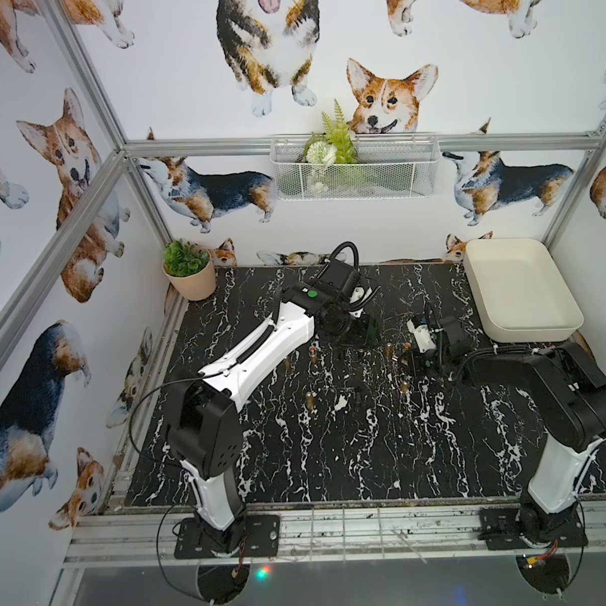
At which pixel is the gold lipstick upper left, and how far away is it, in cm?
(315, 363), 101.1 cm
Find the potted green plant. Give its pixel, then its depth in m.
(190, 266), 1.051 m
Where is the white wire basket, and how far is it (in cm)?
(317, 165), 85.9 cm
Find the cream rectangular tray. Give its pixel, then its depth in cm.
(512, 280), 110.6 cm
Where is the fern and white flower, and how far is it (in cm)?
(330, 151), 82.7 cm
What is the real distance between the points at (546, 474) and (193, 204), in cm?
106.0
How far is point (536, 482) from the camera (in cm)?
65.1
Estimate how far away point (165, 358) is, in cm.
104.7
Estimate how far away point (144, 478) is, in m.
0.83
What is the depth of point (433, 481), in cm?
82.1
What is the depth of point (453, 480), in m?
0.82
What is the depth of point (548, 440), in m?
0.57
